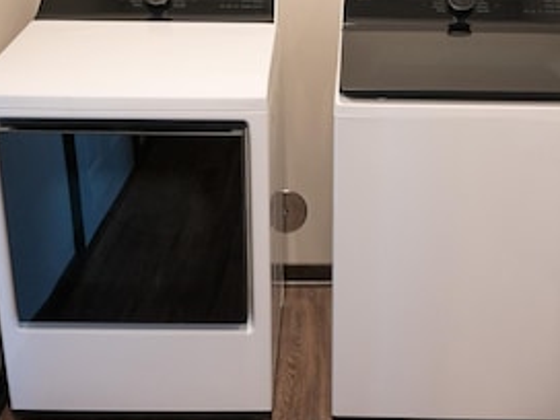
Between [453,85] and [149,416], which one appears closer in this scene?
[453,85]

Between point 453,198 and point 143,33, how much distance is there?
0.84 metres

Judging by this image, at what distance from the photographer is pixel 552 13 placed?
2.29 m

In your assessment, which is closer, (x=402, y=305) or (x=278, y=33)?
(x=402, y=305)

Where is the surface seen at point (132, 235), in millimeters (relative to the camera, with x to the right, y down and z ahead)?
(-321, 55, 2081)

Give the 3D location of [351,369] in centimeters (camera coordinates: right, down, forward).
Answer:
(16, 37, 216)

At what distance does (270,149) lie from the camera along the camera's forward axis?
80.1 inches

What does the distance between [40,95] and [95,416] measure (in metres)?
0.83

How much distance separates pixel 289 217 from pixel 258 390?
2.32 ft

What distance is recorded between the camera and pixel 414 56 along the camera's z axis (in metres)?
2.05

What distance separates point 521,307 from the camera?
2.07m

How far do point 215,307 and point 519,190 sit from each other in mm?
721

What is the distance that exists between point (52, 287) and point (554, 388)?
45.9 inches

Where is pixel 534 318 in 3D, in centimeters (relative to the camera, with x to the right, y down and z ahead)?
(57, 24, 207)

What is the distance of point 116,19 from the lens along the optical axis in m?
2.34

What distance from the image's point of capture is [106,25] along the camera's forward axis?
2.29 meters

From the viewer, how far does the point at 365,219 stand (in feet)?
6.53

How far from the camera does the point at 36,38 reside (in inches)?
86.7

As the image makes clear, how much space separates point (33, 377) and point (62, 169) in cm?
54

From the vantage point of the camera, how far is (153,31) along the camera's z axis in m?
2.24

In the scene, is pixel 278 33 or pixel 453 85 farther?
pixel 278 33
